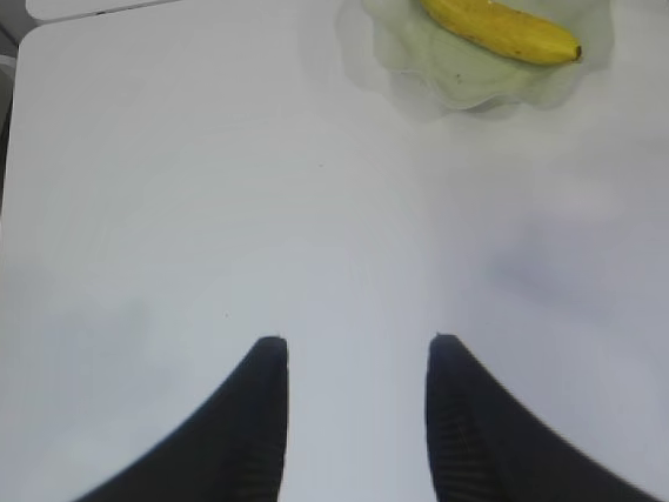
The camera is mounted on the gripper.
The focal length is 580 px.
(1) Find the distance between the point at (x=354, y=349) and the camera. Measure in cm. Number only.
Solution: 46
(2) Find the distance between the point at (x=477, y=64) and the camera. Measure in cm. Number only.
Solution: 54
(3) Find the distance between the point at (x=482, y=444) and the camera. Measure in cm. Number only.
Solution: 8
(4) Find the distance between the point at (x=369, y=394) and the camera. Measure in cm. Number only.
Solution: 44
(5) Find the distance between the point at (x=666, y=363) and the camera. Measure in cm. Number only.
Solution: 43
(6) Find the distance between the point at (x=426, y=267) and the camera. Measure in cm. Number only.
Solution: 47
